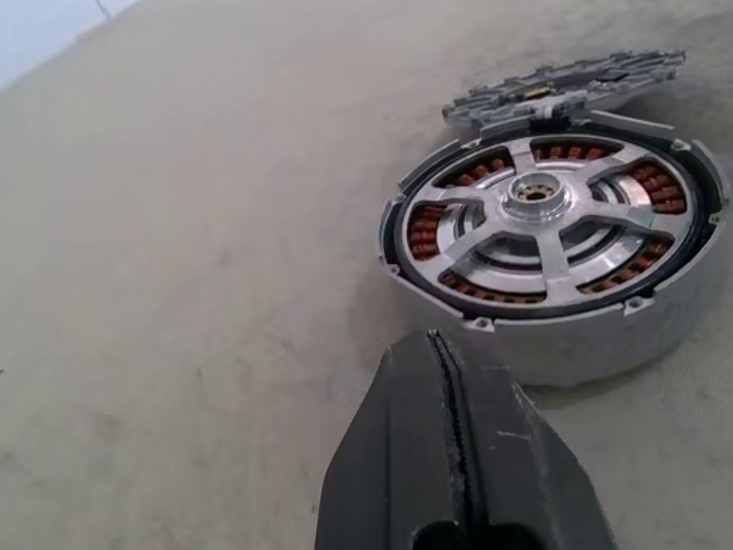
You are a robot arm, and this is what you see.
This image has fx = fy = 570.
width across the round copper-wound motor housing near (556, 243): 9 cm.
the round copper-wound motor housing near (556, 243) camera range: 15 cm.
